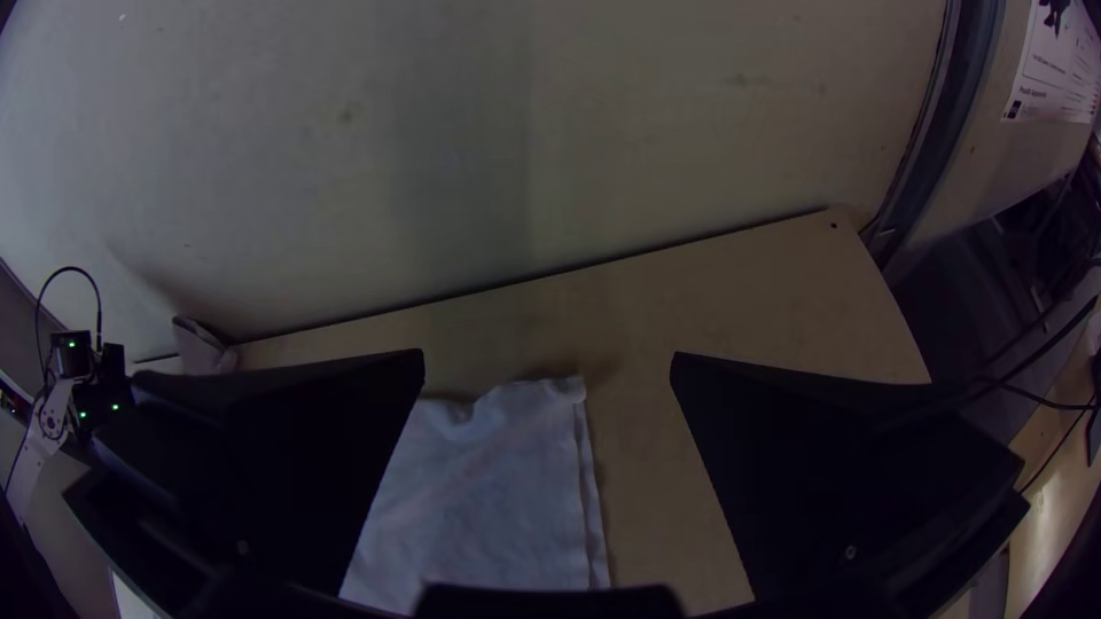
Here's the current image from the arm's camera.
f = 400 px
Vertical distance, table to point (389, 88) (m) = 0.190
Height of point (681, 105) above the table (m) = 0.127
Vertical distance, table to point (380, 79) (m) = 0.198
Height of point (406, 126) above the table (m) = 0.160
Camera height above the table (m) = 0.273
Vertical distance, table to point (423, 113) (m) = 0.165
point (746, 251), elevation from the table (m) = 0.000
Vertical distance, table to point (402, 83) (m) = 0.190
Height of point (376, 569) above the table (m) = 0.000
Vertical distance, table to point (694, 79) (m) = 0.145
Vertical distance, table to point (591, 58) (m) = 0.172
